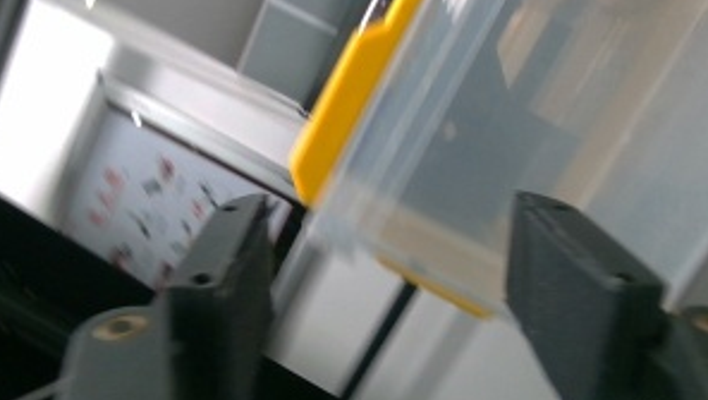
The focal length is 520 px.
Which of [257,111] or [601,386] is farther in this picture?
[257,111]

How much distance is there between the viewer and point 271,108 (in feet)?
4.867

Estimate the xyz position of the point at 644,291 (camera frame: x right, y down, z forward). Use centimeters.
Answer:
(3.9, 1.2, 7.1)

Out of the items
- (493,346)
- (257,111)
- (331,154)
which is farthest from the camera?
(493,346)

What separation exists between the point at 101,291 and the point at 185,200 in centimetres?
31.9

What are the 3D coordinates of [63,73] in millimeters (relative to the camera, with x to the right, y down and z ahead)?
(-798, -348, 1396)

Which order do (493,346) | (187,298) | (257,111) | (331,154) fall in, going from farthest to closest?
(493,346) → (257,111) → (331,154) → (187,298)

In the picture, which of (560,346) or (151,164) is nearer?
(560,346)

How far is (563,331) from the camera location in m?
0.086

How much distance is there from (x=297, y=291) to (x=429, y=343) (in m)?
0.406

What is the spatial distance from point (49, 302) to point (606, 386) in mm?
1493

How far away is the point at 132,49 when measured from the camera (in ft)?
4.513

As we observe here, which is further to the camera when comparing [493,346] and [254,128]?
[493,346]

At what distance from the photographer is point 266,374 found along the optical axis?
1.301 m

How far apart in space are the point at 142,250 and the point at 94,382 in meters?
1.454

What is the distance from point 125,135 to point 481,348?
3.765 ft

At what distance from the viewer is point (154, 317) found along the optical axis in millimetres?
72

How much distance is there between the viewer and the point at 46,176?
1418 mm

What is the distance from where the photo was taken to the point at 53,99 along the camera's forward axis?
1403mm

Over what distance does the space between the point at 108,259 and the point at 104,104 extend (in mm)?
425

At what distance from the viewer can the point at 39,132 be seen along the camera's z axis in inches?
55.63

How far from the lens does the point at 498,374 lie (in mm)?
1480

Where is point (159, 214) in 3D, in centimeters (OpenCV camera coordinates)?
(-52.8, 3.9, 138.7)
